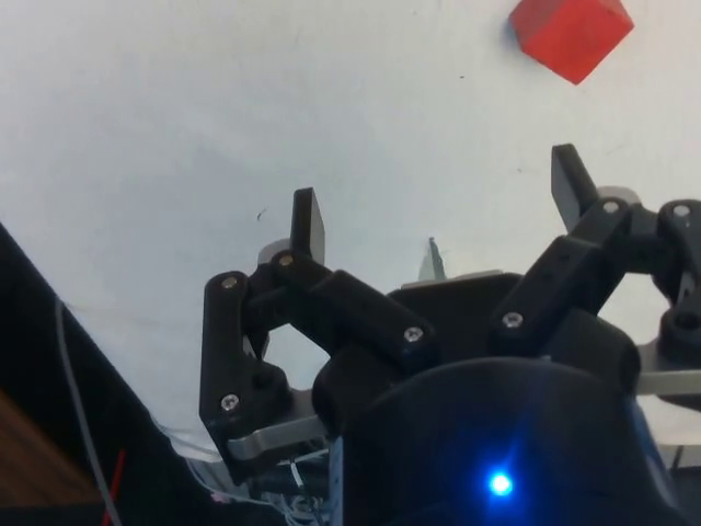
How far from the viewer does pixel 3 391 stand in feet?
3.36

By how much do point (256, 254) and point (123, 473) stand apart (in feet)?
2.29

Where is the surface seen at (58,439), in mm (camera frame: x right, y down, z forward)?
(-465, 261, 1063)

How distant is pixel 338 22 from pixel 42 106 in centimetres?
23.7

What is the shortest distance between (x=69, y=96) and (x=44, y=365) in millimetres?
729

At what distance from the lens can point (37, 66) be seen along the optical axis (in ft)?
1.59

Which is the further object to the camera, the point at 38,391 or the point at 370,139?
the point at 38,391

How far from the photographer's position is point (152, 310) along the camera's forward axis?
2.261 ft

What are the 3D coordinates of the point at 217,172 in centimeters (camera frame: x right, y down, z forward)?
(-11.3, -8.5, 55.5)

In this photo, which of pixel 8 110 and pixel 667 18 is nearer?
pixel 667 18

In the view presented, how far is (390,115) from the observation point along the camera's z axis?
512 millimetres

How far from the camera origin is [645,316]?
2.241 feet

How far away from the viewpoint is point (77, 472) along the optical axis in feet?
3.44

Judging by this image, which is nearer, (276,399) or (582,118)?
(276,399)

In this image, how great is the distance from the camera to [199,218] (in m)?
0.59

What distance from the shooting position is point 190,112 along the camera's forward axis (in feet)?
1.68

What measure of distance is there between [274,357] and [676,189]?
0.44 meters

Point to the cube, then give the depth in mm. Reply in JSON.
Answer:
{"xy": [571, 33], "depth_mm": 408}
